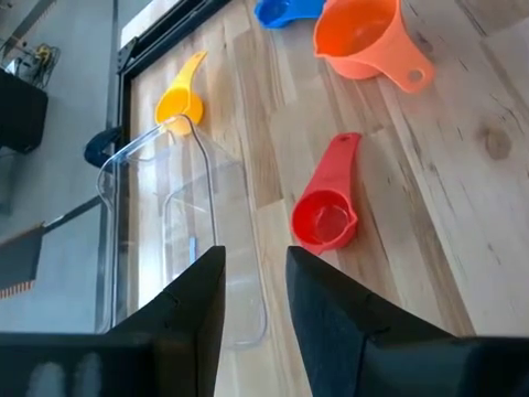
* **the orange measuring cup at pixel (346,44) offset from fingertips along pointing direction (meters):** 0.346
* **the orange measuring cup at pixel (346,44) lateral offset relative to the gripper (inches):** right: 4.9
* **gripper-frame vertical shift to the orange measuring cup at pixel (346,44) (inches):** up: 3.4
